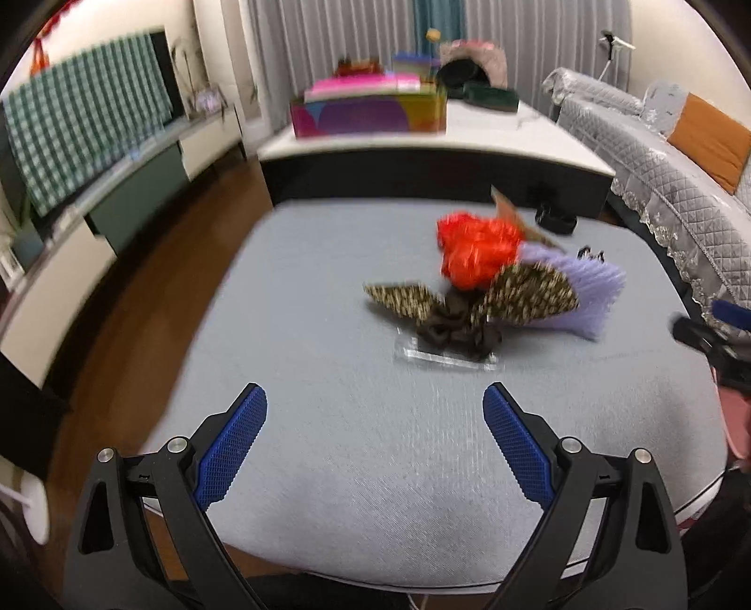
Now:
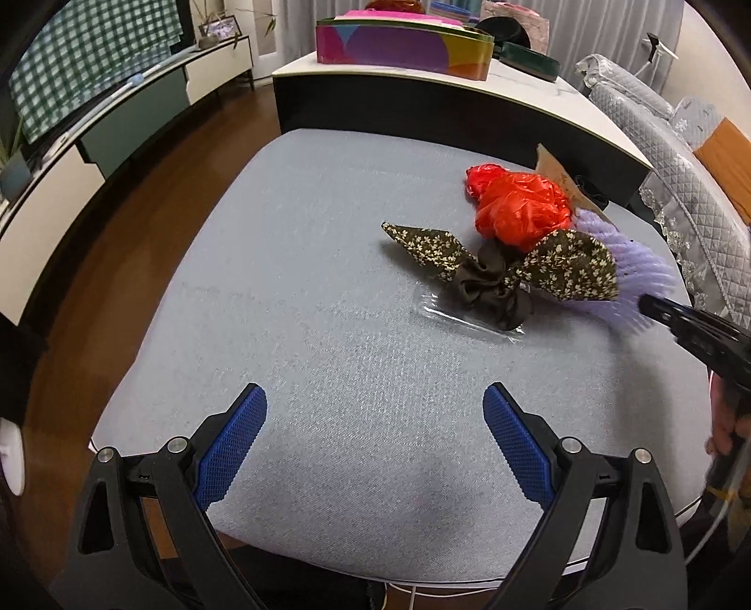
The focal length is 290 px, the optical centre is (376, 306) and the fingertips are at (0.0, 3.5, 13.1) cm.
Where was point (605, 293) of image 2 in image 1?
[563, 307]
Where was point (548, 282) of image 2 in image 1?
[506, 313]
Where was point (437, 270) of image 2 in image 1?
[413, 318]
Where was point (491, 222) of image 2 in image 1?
[449, 271]
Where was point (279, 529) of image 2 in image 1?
[295, 544]
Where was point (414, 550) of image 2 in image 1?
[416, 557]
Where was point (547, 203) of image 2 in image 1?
[499, 244]
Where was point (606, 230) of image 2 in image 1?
[551, 256]
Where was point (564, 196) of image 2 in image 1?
[516, 233]
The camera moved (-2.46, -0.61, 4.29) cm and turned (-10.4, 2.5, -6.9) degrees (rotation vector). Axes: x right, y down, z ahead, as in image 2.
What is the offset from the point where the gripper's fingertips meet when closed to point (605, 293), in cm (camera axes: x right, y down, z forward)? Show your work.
Same point in image 1: (563, 307)
Lens distortion: too large to triangulate
Depth ≈ 15.9 cm
Right of the camera ≈ 16.4 cm
Down from the camera ≈ -0.9 cm
Offset = (right, down, depth) - fingertips = (16.4, -0.9, 15.9) - (0.0, 3.5, 13.1) = (16.4, -4.4, 2.8) cm
Would closing now pinch that exact spot? no
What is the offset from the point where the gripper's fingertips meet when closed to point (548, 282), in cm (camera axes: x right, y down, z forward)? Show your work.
Same point in image 1: (506, 313)
Lens distortion: too large to triangulate
Depth ≈ 18.2 cm
Right of the camera ≈ 12.4 cm
Down from the camera ≈ -1.7 cm
Offset = (right, down, depth) - fingertips = (12.4, -1.7, 18.2) - (0.0, 3.5, 13.1) = (12.4, -5.2, 5.1) cm
Would closing now pinch that exact spot? no
